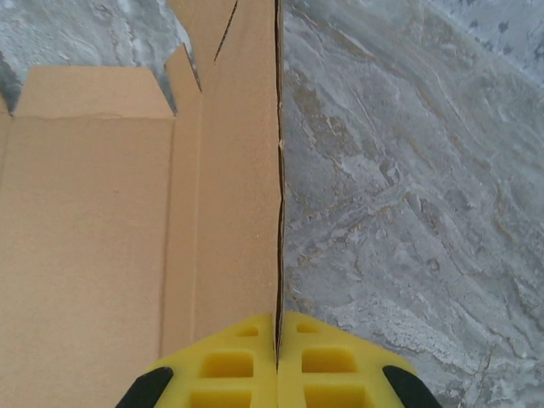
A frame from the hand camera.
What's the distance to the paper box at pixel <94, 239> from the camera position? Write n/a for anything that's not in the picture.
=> Roughly 11.6 inches
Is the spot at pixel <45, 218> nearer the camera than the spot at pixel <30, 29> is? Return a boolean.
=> True
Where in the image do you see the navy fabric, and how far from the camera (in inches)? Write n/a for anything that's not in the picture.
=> n/a
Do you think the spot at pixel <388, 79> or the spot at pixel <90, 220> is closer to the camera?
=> The spot at pixel <90, 220>
